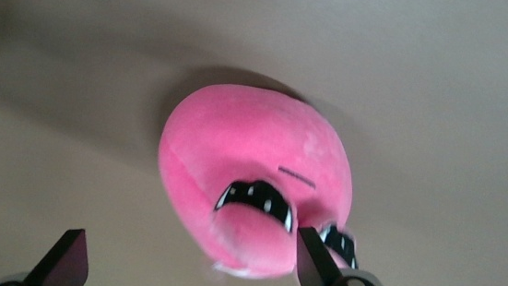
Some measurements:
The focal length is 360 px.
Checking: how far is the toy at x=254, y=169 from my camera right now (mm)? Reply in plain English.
I'd estimate 246 millimeters.

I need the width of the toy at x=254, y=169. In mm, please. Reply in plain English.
About 156 millimeters, judging by the image.

